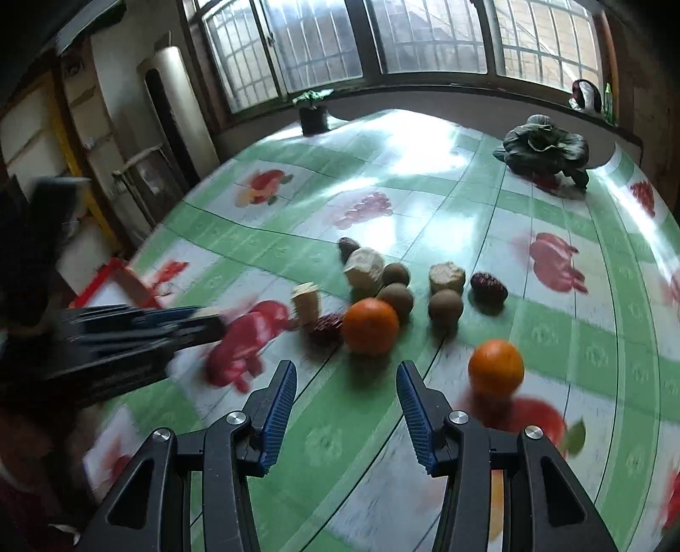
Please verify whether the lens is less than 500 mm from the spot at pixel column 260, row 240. yes
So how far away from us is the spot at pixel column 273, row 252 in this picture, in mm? 273 mm
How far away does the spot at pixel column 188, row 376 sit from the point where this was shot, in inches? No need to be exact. 7 in
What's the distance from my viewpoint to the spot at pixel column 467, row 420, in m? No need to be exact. 0.07 m
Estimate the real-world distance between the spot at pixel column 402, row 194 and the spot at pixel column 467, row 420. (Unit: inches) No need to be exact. 12 in
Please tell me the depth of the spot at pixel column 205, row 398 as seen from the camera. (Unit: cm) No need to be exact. 17 cm
